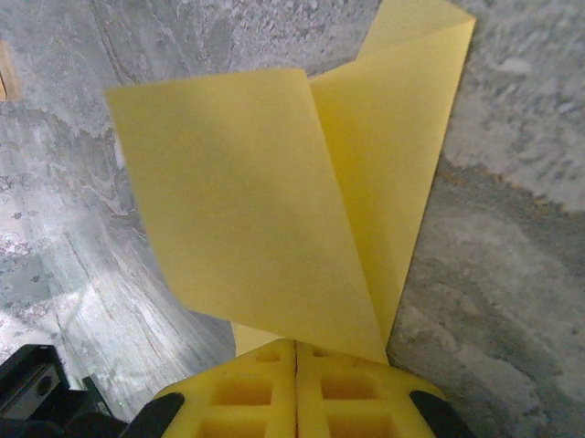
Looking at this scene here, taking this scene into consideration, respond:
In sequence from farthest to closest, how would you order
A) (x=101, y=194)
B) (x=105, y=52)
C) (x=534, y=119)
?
(x=101, y=194), (x=105, y=52), (x=534, y=119)

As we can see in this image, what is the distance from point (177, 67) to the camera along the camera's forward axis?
4.26 inches

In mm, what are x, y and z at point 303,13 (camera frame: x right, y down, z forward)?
(2, -40, 68)

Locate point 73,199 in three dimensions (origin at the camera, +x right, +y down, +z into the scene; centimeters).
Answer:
(-16.9, -1.5, 27.2)

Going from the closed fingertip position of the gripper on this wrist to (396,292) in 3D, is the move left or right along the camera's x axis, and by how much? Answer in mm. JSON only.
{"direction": "right", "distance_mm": 18}

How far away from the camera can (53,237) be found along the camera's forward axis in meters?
0.42

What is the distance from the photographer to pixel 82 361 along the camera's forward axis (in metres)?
0.52

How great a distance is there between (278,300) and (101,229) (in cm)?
19.7

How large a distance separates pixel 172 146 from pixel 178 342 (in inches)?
4.99

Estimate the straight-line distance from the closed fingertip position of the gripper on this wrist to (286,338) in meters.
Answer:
0.009

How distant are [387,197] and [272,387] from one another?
0.136 feet

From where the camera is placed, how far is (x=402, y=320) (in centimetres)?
6.9

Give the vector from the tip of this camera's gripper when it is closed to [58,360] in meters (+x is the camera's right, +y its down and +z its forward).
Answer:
(-0.086, 0.015, 0.033)

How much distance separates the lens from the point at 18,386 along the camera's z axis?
0.11 metres

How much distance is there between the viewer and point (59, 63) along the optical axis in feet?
0.68

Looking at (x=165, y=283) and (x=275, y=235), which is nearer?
(x=275, y=235)

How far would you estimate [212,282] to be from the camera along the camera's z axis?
83mm

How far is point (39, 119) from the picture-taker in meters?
0.29

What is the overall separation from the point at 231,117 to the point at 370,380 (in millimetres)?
58

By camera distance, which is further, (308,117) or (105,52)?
(105,52)

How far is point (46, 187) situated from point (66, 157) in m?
0.14

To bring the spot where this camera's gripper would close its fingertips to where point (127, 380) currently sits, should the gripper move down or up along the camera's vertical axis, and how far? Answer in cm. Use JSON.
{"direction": "down", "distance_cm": 9.9}

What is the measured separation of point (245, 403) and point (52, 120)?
27.6 cm

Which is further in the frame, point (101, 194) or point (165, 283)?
point (101, 194)

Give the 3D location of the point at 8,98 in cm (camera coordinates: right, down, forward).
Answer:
(-32.5, -13.9, 40.3)

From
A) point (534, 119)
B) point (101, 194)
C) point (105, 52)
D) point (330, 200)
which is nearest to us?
point (534, 119)

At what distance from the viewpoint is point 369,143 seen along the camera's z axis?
0.204 ft
